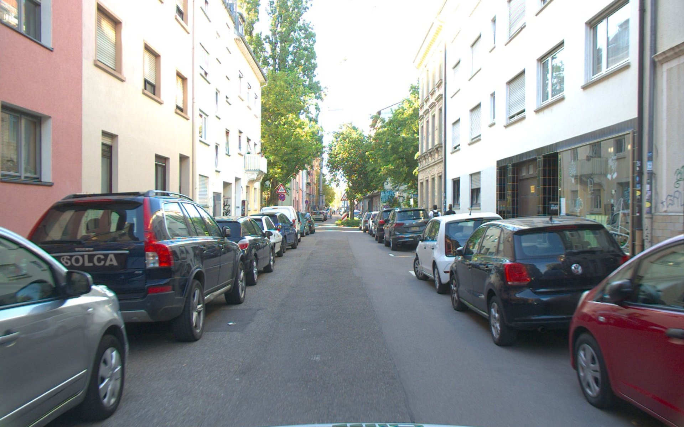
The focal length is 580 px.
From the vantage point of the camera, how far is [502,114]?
67.6ft

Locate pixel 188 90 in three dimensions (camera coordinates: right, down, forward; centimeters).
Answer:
(-637, -459, 2310)

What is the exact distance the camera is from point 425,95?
38.7 metres

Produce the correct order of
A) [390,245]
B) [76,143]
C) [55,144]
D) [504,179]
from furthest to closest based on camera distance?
[390,245] > [504,179] > [76,143] > [55,144]

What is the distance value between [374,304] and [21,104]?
7581 mm

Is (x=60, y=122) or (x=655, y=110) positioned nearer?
(x=655, y=110)

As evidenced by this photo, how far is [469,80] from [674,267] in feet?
75.0

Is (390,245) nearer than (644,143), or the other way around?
(644,143)

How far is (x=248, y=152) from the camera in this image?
3831cm

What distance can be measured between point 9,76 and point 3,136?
3.55ft

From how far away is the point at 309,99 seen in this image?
191 feet

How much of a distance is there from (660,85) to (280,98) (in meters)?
44.2

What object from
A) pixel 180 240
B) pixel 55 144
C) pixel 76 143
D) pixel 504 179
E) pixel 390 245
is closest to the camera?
pixel 180 240

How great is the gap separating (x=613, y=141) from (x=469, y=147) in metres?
12.3

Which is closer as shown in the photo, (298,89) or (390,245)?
(390,245)

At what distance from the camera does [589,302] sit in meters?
5.82

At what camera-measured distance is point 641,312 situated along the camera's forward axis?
410 centimetres

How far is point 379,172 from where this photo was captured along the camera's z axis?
4457 centimetres

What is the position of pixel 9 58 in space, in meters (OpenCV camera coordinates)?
(-6.19, -2.65, 10.53)

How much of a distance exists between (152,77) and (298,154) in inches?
1276

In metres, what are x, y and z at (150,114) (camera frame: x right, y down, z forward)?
(-6.34, -2.93, 18.44)

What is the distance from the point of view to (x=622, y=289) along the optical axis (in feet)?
14.3

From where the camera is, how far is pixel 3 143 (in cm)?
1036
